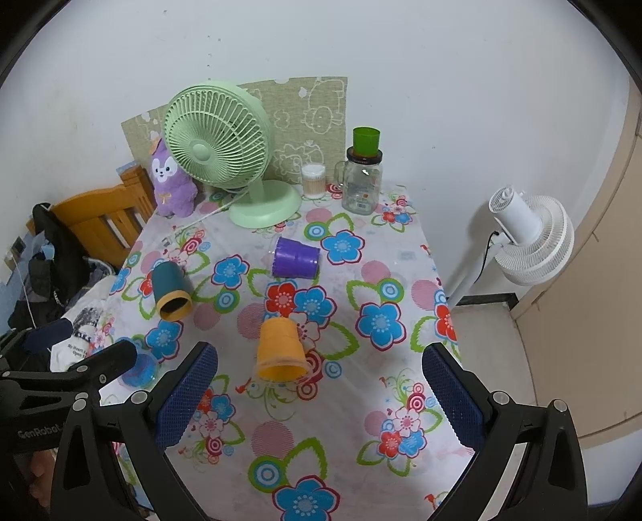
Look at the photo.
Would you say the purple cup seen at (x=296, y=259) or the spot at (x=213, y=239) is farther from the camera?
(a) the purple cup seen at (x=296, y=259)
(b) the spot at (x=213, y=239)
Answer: b
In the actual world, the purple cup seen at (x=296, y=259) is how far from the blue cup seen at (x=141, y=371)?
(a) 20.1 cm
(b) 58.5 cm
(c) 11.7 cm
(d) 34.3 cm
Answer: d
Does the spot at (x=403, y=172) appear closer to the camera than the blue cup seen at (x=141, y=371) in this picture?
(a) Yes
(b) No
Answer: b
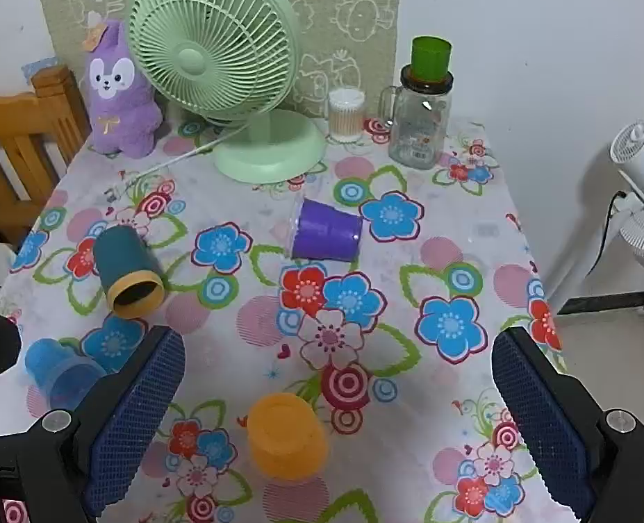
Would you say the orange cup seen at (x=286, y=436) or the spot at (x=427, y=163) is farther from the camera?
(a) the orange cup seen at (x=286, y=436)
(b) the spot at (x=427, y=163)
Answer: b
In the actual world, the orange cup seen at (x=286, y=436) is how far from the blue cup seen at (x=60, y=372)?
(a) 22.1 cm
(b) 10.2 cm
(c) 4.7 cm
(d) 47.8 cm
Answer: a
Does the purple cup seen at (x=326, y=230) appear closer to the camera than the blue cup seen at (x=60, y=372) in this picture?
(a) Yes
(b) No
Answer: b
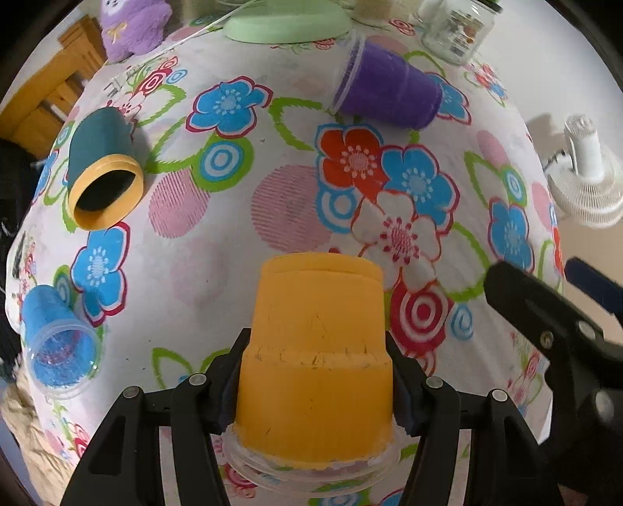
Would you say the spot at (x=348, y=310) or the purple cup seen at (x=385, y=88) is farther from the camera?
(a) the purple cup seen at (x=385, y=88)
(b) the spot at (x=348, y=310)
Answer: a
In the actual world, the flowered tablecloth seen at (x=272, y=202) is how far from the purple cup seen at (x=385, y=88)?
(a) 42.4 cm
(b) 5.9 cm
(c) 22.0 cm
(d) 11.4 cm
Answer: d
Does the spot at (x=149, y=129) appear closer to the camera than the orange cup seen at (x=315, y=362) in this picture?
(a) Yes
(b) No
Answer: b
